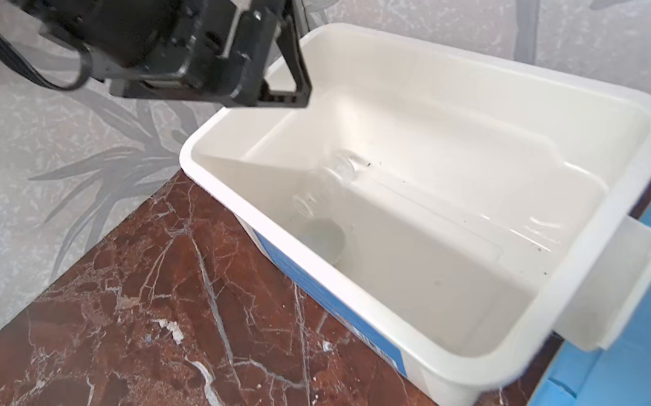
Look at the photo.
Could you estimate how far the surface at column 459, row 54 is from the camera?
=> 38.2 cm.
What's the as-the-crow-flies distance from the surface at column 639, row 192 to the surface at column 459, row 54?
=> 17.4 cm.
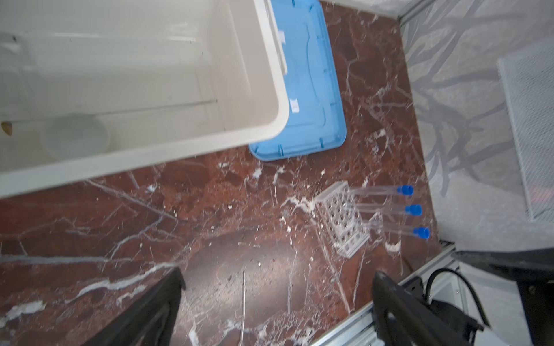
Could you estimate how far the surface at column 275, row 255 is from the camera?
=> 37.6 cm.
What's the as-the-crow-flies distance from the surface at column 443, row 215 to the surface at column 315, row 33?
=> 68.1 cm.
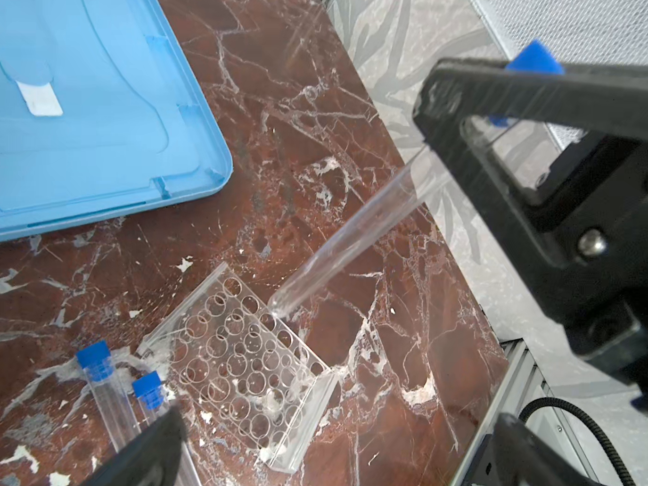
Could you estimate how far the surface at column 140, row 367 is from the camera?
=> 22.3 cm.
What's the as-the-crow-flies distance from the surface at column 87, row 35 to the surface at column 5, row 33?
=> 5.5 cm.
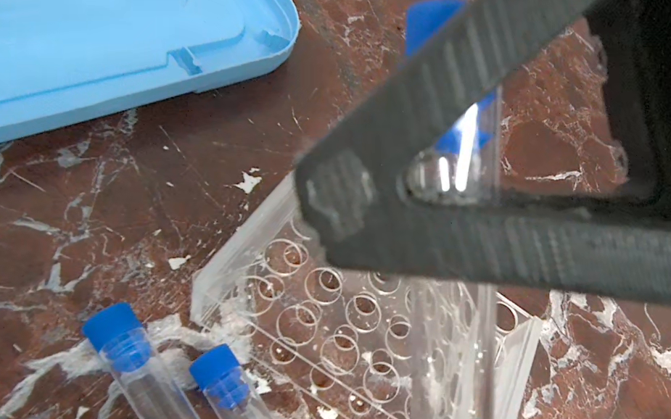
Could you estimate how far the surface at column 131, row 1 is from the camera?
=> 28.4 cm.
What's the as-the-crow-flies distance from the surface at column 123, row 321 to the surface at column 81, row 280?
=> 3.1 cm.
